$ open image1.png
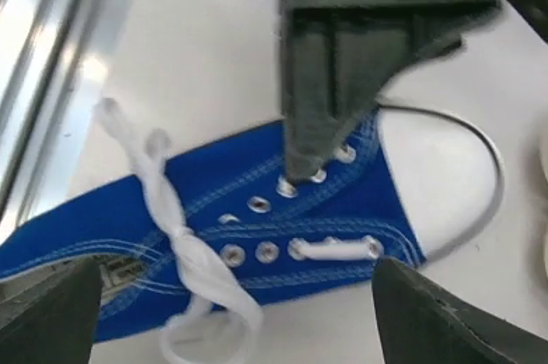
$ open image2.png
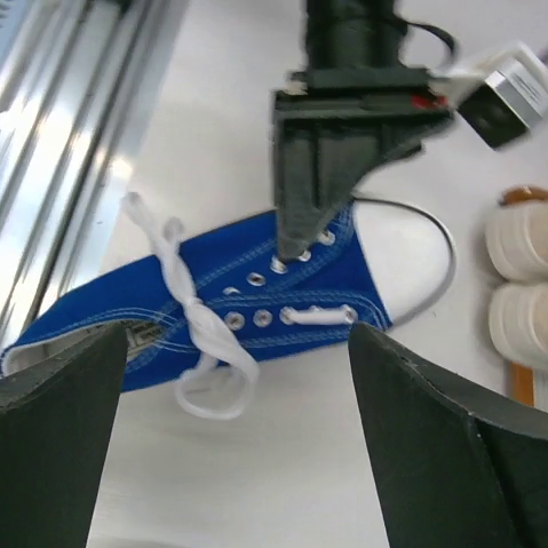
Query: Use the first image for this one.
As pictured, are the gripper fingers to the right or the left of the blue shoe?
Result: Left
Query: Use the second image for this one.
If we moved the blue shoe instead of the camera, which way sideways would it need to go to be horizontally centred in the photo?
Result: Left
